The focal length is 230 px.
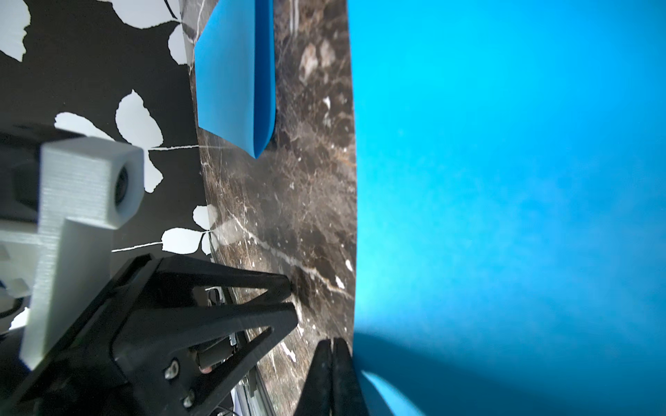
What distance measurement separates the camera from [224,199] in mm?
342

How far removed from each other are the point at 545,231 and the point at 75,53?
66.0cm

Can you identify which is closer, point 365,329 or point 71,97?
point 365,329

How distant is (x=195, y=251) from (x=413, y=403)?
0.673 metres

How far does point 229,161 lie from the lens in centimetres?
27.3

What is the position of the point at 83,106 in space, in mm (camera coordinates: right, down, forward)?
(-457, -185, 433)

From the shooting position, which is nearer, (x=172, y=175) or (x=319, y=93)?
(x=319, y=93)

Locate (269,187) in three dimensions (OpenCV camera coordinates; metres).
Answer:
(-0.043, -0.017, 0.170)

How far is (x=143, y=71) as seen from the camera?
0.461m

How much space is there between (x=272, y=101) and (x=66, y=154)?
0.091 meters

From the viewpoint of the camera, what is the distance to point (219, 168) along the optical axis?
13.24 inches

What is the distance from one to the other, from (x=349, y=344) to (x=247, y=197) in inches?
6.55

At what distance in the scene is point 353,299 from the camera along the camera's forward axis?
10.3 cm

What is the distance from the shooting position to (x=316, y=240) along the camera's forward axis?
0.123m

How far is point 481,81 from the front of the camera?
0.045 metres

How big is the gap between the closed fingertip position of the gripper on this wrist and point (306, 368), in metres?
0.090

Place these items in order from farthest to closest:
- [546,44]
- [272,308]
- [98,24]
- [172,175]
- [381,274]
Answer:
[172,175] > [98,24] > [272,308] > [381,274] > [546,44]

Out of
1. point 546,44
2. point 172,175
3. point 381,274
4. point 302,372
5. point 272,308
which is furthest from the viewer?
point 172,175

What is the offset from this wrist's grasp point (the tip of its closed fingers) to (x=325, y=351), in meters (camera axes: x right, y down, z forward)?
(-0.002, -0.005, -0.013)

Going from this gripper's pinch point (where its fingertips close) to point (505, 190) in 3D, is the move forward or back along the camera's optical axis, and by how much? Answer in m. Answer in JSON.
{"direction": "back", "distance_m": 0.049}

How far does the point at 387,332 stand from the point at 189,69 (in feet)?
1.697

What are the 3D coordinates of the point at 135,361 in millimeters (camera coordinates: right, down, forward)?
(-78, 56, 94)

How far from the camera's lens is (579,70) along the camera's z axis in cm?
3.6

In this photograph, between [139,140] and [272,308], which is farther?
[139,140]

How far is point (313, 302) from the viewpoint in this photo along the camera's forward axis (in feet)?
0.454

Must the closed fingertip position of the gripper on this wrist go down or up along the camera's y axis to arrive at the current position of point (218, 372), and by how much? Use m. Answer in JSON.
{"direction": "down", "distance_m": 0.025}
